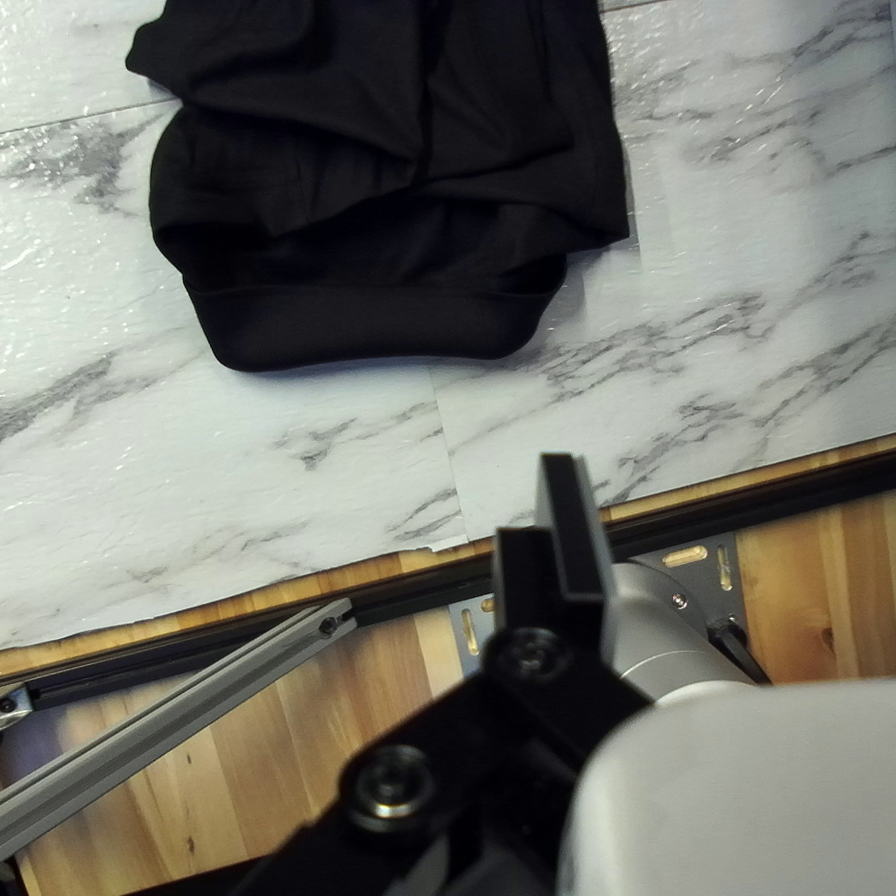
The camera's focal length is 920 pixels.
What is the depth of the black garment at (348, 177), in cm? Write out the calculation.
Real size ≈ 25.1 cm
Endpoints: (151, 189), (622, 162)
Apparent size = √((622 - 151)² + (189 - 162)²) = 472 px
Distance from the camera = focal length · real size / apparent size = 920 · 25.1 / 472 = 48.9 cm
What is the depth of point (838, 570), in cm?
60.2
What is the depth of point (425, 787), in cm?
9.3
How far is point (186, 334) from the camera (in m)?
0.506
